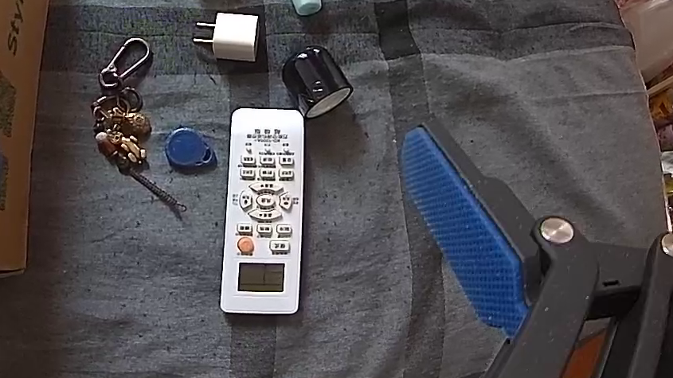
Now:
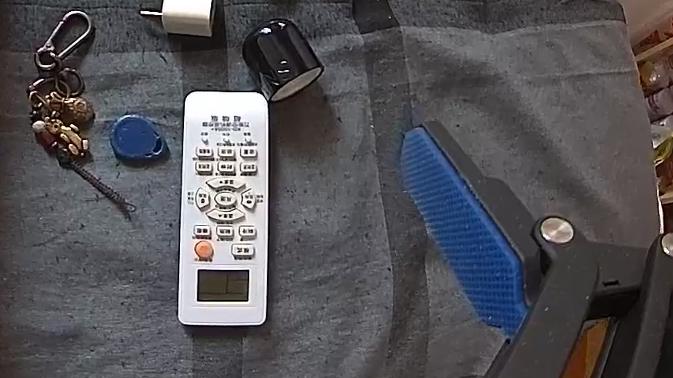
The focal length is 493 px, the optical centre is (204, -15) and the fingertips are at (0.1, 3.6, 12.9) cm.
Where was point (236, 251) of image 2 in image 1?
[273, 246]
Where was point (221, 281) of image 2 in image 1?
[259, 273]
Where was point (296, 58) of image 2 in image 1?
[329, 79]
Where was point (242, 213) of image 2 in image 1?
[280, 213]
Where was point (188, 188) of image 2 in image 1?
[233, 191]
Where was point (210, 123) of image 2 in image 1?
[254, 135]
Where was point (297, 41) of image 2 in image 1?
[330, 65]
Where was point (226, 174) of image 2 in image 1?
[267, 179]
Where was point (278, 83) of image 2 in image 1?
[312, 100]
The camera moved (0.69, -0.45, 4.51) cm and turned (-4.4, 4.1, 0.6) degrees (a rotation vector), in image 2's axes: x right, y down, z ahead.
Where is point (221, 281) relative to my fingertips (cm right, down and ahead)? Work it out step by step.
Same point in image 1: (259, 273)
Lens distortion: large, but it mostly cancels out here
Corrected for the turn = (259, 273) rotated by (4.4, -4.1, -0.6) degrees = (225, 223)
Disparity in y = 223 - 281 = -58 px
Pixels from centre = 223 - (-15) = 238 px
Depth = (focal length · move down - pixels from centre · move ahead) / disparity = (493 · (-0.45) - 238 · 4.51) / (-58) = (-221.85 - 1073.38) / (-58) = -1295.23 / (-58) = 22.3 cm
Right of the camera ≈ 0.9 cm
Down from the camera ≈ 15.5 cm
From the fingertips = (right, down, depth) - fingertips = (0.9, 15.5, 22.3) - (0.1, 3.6, 12.9) = (0.8, 11.9, 9.4) cm
Between the fingers? no
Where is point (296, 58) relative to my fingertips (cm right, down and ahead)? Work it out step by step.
Same point in image 1: (329, 79)
Lens distortion: too large to triangulate
Depth ≈ 26.5 cm
Right of the camera ≈ 5.1 cm
Down from the camera ≈ 4.0 cm
From the fingertips = (right, down, depth) - fingertips = (5.1, 4.0, 26.5) - (0.1, 3.6, 12.9) = (5.0, 0.4, 13.6) cm
Between the fingers? no
